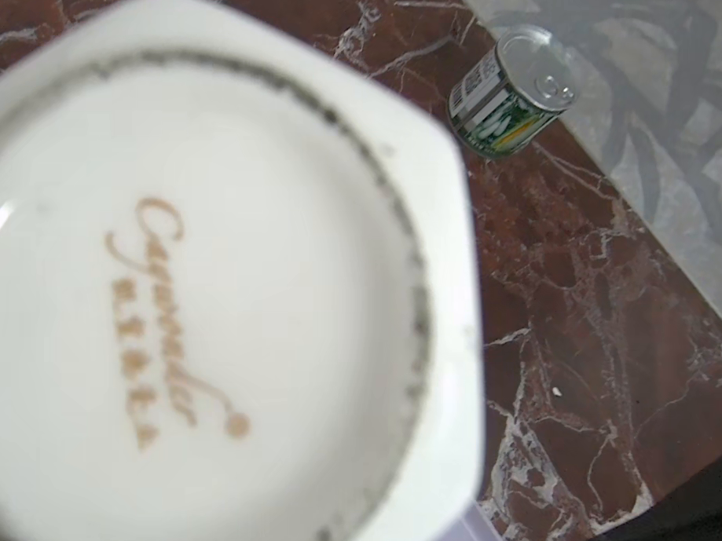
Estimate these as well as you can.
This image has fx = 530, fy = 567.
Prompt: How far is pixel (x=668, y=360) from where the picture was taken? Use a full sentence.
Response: Relative to the camera, pixel (x=668, y=360) sits at a depth of 51.6 cm.

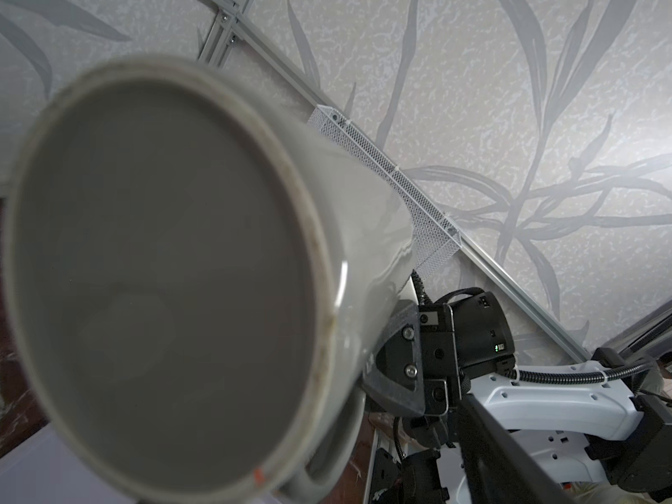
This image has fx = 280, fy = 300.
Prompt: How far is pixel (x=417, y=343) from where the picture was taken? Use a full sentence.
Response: Relative to the camera, pixel (x=417, y=343) sits at a depth of 18.0 cm.

